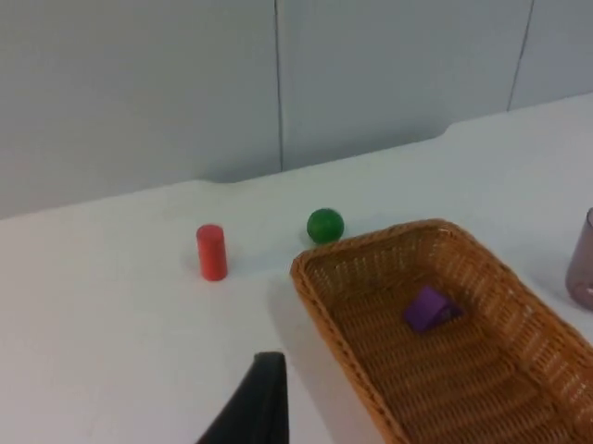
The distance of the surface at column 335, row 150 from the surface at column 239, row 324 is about 0.393 m.
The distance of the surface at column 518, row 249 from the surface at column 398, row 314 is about 0.197 m.
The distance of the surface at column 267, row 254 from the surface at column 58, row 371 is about 0.258 m.
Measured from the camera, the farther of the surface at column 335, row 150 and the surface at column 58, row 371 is the surface at column 335, row 150.
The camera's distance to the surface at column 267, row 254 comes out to 0.685 m.
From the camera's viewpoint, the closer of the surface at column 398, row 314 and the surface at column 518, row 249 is the surface at column 398, row 314.
